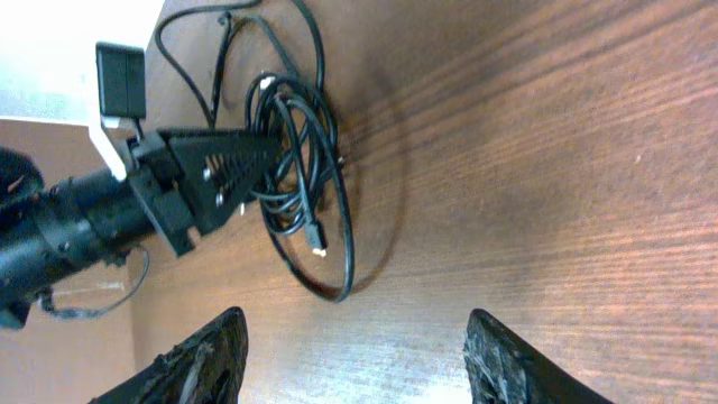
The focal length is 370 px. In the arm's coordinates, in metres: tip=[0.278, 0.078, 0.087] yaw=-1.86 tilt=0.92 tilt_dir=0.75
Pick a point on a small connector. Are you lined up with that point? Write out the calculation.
Small connector: pixel (312, 228)
Going straight down, the gripper lands at: (524, 278)
Error right in the picture ≈ -0.138 m
Error up in the picture ≈ 0.013 m
Picture right, in the arm's axes = (cos(yaw), sin(yaw)) = (cos(-1.86), sin(-1.86)) = (-0.285, -0.958)
Picture up, in the arm's axes = (-sin(yaw), cos(yaw)) = (0.958, -0.285)
Move = error right × picture right + error up × picture up = -0.138 × (-0.285, -0.958) + 0.013 × (0.958, -0.285) = (0.052, 0.128) m
Goal = tip + move = (0.278, 0.078) + (0.052, 0.128) = (0.330, 0.206) m
Distance to move = √(0.052² + 0.128²) = 0.138 m
Lined up (within 0.02 m)? 0.138 ≥ 0.02, so no
